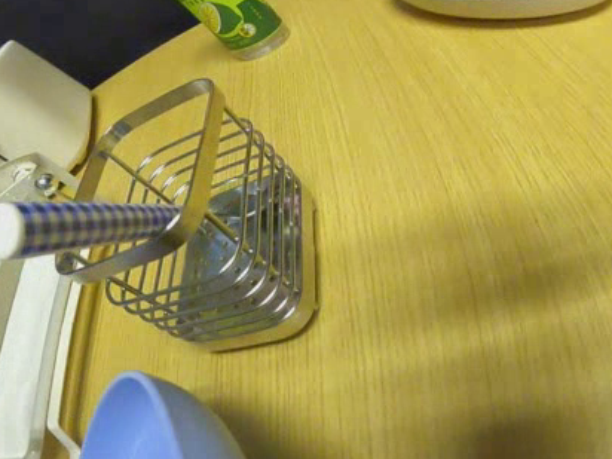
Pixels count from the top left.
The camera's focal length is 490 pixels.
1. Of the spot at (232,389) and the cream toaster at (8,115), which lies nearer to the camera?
spot at (232,389)
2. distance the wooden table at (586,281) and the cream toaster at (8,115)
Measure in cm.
47.1
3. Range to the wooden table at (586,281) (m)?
0.163
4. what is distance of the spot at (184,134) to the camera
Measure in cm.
39.4
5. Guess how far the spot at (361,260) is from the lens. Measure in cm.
21.9
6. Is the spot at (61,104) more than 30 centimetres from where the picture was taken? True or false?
True
